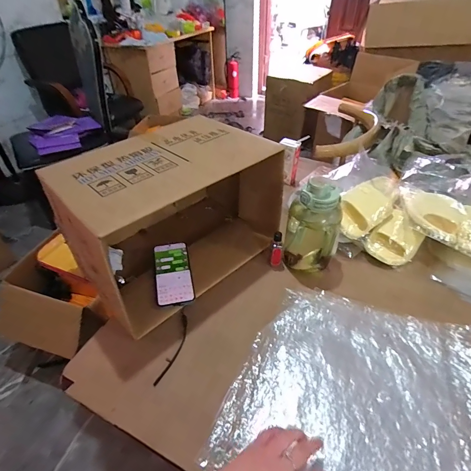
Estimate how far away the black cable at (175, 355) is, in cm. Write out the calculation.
Edge pixels: (184, 310), (155, 387)
Physical size across the line of sight ≈ 15.0 cm
Size in pixels = sqrt((184 - 155)^2 + (387 - 310)^2) = 82 px
Focal length ≈ 310 px
Depth = focal length * physical size / size in pixels = 310 * 15.0 / 82 = 56.7 cm
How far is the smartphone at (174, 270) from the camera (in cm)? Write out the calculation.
Edge pixels: (170, 243), (177, 305)
Physical size across the line of sight ≈ 13.5 cm
Size in pixels = sqrt((177 - 170)^2 + (305 - 243)^2) = 62 px
Depth = focal length * physical size / size in pixels = 310 * 13.5 / 62 = 67.5 cm
